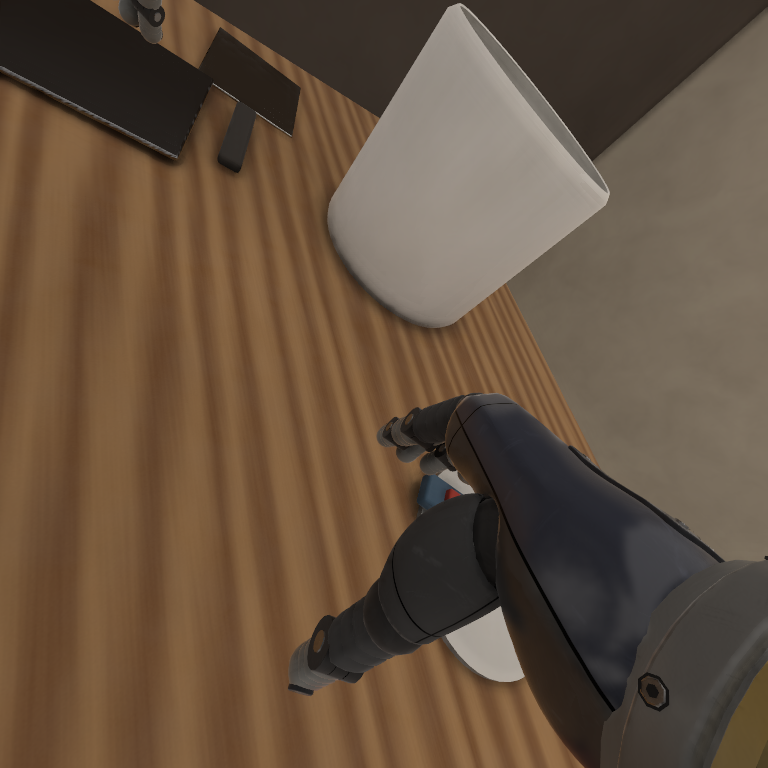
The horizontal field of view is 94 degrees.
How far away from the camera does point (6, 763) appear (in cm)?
21.4

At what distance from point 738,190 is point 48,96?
2759 millimetres

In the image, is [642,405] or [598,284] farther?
[598,284]

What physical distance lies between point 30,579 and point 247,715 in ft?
0.638

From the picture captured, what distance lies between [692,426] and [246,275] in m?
2.486

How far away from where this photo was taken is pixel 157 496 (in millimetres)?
319

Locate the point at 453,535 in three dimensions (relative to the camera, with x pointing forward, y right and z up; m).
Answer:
(0.092, 0.018, -0.039)

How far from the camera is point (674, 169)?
2.061m

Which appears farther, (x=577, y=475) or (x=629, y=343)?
(x=629, y=343)

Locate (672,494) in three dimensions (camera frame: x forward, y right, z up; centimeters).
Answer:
(207.8, 168.4, -64.5)

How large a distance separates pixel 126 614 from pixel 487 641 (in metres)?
0.392

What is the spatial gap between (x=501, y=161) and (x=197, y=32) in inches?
27.41

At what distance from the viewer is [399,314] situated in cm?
65.5

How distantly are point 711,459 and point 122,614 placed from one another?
8.584 ft

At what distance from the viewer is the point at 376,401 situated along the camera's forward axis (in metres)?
0.533

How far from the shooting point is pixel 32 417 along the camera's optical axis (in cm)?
29.2

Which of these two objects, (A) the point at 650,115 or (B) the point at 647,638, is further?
(A) the point at 650,115

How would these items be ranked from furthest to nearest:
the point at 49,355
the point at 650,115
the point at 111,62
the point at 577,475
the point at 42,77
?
the point at 650,115 → the point at 111,62 → the point at 42,77 → the point at 49,355 → the point at 577,475

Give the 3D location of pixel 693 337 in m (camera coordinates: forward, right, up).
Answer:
(2.003, 1.741, 0.262)

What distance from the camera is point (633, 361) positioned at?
7.279ft

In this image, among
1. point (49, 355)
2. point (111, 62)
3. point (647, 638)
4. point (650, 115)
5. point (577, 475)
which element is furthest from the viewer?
point (650, 115)

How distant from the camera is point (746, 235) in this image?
1843 millimetres

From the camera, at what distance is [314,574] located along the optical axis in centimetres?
36.9
